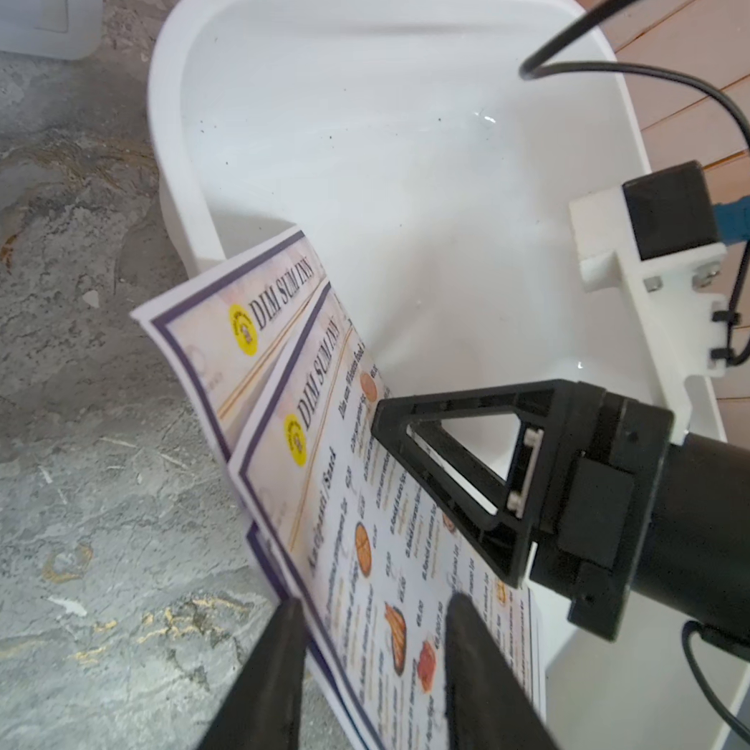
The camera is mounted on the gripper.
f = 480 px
**What is the fingertip distance to the DIM SUM INN menu at (354,544)?**
46 millimeters

